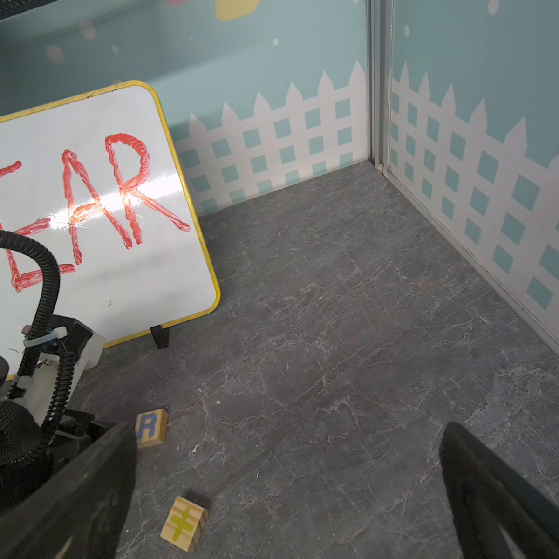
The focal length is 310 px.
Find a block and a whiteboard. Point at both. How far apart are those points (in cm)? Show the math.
Block: at (186, 522), depth ≈ 27.4 cm
Whiteboard: at (3, 173), depth ≈ 37.3 cm
Offset across the image ≈ 40.3 cm
Depth offset = 37.3 - 27.4 = 9.9 cm
Total distance = √(offset across the image² + depth offset²) = √(40.3² + 9.9²) = 41.5 cm
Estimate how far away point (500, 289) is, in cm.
43.8
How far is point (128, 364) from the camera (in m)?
0.418
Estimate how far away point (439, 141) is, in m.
0.479
